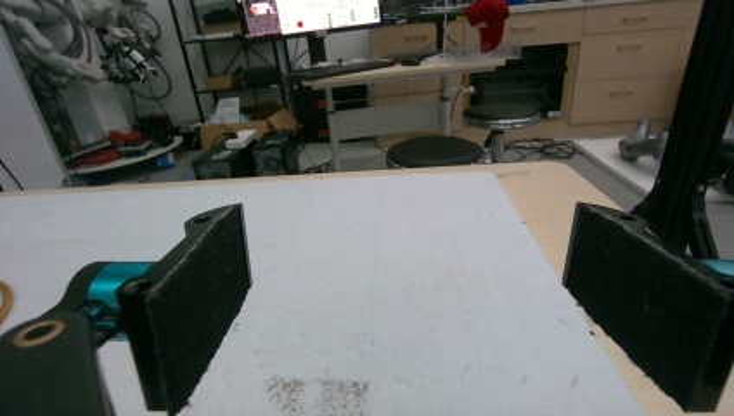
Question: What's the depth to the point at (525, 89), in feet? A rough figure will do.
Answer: Approx. 8 feet.

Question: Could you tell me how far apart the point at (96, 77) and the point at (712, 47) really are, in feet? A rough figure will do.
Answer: Approx. 10 feet.

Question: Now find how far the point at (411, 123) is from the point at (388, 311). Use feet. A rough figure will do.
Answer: Approx. 6 feet.

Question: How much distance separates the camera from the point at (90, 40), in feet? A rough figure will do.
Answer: Approx. 8 feet.

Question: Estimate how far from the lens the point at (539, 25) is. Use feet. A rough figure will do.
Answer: Approx. 7 feet.

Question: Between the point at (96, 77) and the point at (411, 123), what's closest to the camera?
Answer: The point at (411, 123).

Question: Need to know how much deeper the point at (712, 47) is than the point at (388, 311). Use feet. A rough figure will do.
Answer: Approx. 2 feet.

